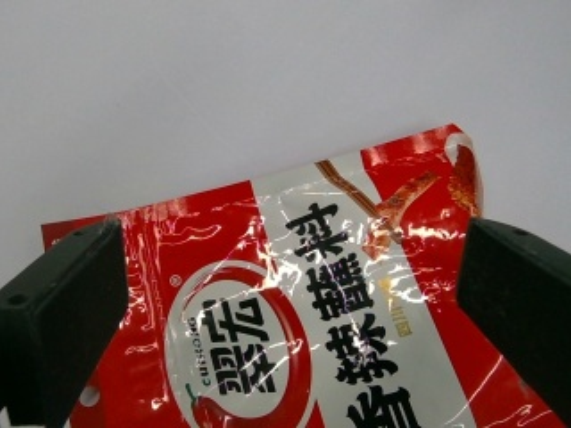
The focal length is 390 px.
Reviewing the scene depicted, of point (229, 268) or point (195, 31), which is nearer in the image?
point (229, 268)

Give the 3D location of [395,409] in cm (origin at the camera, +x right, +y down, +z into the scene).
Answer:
(4.5, 8.1, 16.4)

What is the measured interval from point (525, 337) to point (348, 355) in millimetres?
101

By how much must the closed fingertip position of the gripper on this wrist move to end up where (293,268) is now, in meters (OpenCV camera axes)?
(0.004, 0.018, 0.072)

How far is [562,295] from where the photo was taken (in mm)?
72

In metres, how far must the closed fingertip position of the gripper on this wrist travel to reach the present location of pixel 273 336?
0.077

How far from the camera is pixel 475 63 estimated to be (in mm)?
243

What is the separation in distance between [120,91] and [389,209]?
168 mm

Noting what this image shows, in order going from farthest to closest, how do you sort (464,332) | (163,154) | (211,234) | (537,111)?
(537,111) → (163,154) → (211,234) → (464,332)

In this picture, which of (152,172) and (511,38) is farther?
(511,38)

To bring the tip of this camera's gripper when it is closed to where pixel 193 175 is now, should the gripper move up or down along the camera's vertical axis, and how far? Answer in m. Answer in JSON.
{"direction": "up", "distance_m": 0.028}

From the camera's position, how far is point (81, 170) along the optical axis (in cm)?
20.4

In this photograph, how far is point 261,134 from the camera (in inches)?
8.58

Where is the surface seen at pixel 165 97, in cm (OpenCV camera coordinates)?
(-7.2, -6.9, 22.4)

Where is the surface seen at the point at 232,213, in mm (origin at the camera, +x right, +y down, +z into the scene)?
(-27, 0, 192)

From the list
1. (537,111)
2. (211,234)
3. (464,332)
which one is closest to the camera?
(464,332)

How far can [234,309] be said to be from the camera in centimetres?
17.6

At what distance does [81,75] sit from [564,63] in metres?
0.292

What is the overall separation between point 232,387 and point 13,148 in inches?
7.02

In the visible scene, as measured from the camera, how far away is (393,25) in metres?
0.252

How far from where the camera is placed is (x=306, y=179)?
0.654ft

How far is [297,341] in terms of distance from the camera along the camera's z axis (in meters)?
0.174

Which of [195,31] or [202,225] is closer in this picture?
[202,225]

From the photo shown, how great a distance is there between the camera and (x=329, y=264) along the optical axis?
18.6 cm

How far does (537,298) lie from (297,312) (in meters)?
0.113

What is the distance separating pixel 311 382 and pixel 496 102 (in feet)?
0.614

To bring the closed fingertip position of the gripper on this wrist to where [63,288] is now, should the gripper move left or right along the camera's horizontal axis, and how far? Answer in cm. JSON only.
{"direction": "left", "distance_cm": 3.8}
